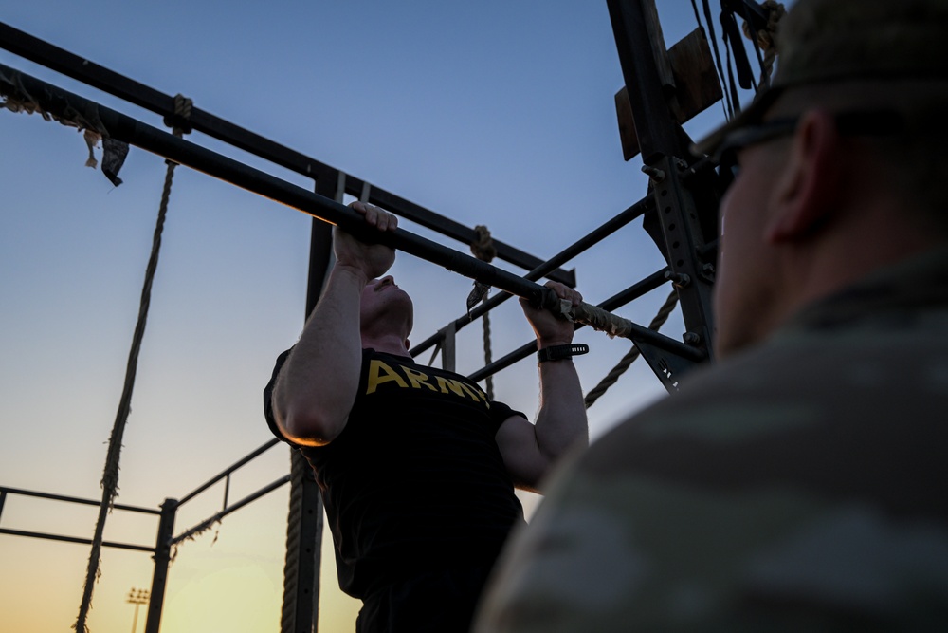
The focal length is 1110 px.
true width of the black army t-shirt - 0.50 meters
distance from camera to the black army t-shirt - 2.55 meters
